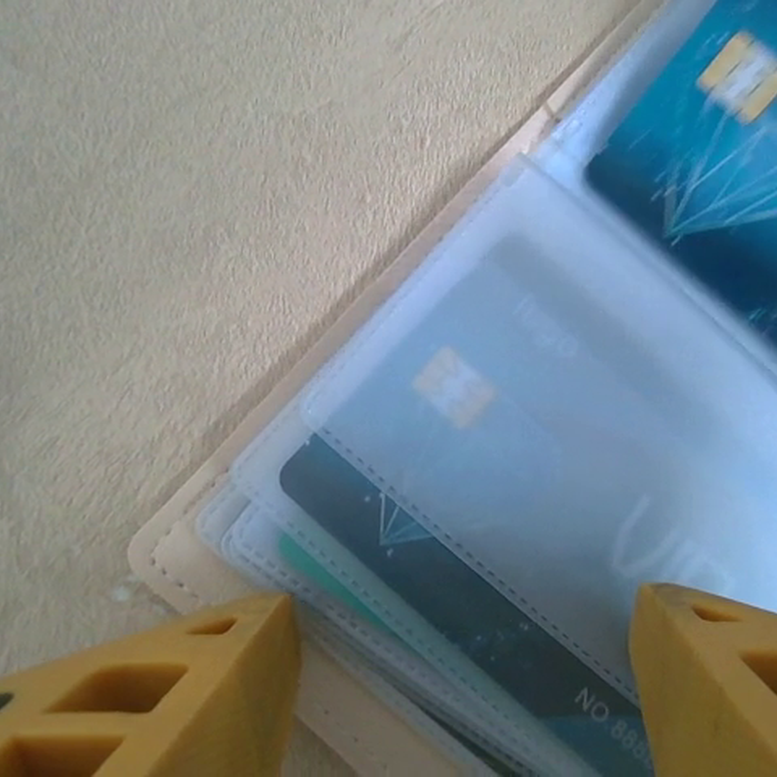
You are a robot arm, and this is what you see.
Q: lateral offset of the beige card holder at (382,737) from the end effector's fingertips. 11 mm to the left.
